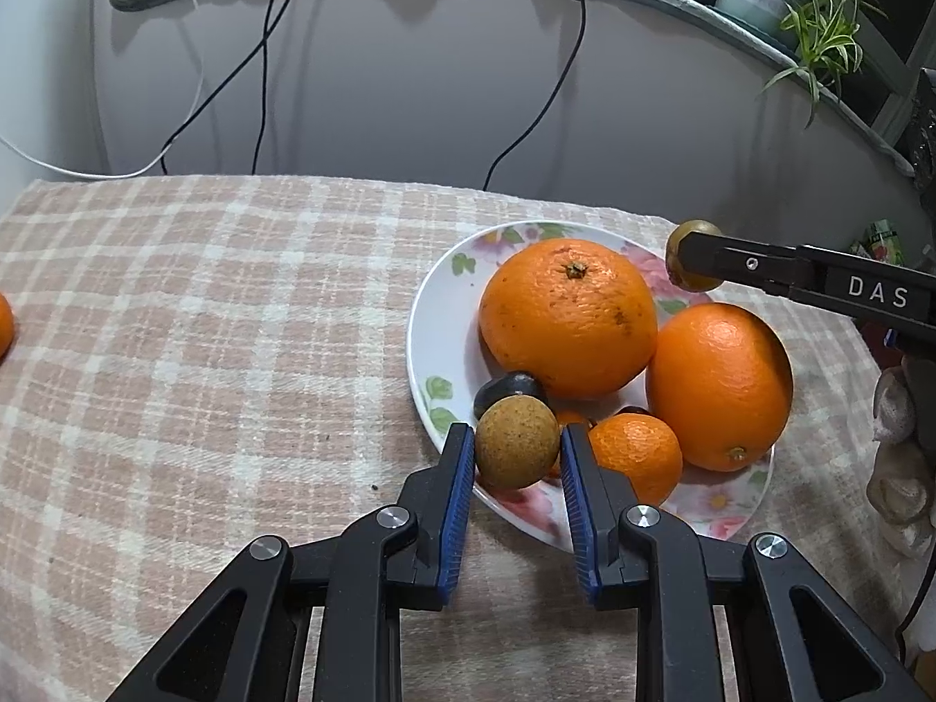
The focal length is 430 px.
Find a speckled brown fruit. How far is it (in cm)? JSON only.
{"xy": [516, 451], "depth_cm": 11.1}
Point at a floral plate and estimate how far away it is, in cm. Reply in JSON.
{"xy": [421, 343], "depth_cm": 15.4}
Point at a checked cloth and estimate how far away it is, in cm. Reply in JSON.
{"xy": [180, 351], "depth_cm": 14.7}
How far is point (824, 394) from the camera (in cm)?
25.9
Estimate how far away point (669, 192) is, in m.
0.503
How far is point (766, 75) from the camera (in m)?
0.375
